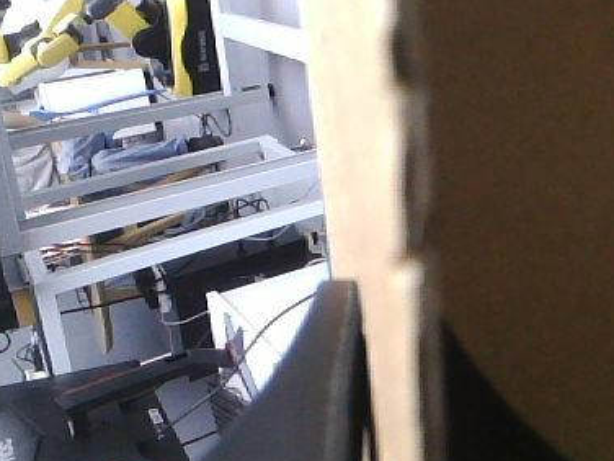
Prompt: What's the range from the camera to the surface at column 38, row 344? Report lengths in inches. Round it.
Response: 83 inches

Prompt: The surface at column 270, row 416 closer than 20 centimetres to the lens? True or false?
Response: true

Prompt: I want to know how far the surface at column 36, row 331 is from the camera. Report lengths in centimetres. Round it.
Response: 205 centimetres

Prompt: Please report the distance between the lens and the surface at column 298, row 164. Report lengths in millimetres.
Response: 2170 millimetres

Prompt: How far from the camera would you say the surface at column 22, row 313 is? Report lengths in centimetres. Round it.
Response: 199 centimetres

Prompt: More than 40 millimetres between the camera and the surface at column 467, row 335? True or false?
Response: true

